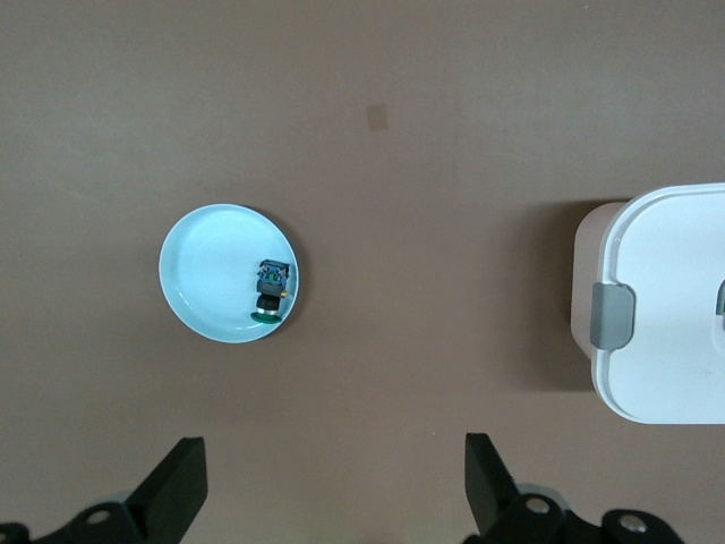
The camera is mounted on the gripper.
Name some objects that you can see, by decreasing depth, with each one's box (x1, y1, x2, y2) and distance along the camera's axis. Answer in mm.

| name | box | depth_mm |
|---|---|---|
| light blue plate | [159, 204, 299, 343] | 582 |
| small toy figure | [250, 260, 290, 324] | 557 |
| white plastic container | [571, 184, 725, 424] | 405 |

